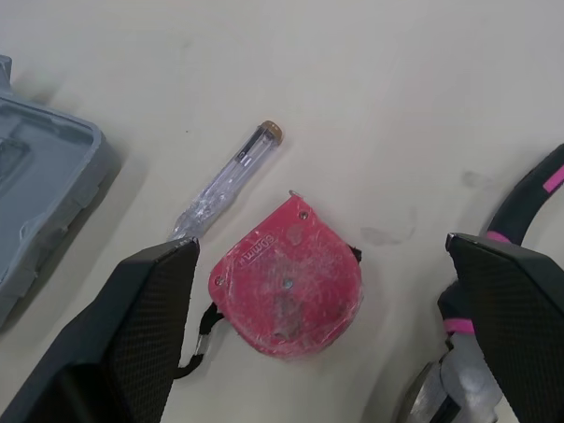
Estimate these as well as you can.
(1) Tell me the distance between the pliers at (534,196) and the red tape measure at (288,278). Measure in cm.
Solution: 10.4 centimeters
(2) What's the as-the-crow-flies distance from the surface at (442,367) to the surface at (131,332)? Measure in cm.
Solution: 11.0 centimeters
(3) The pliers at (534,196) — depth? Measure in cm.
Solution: 14.3 centimeters
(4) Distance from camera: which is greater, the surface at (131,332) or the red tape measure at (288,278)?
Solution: the red tape measure at (288,278)
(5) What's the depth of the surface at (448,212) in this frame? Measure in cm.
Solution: 15.8 centimeters
